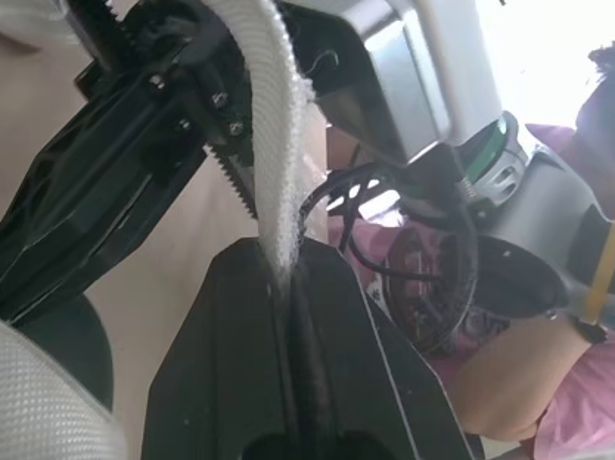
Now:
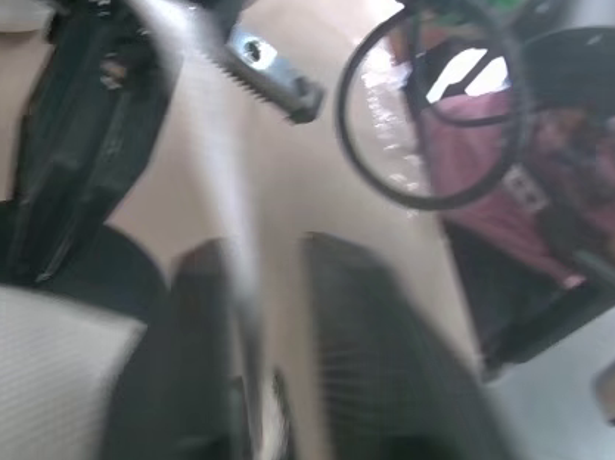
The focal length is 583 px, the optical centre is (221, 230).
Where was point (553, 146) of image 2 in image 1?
[417, 293]
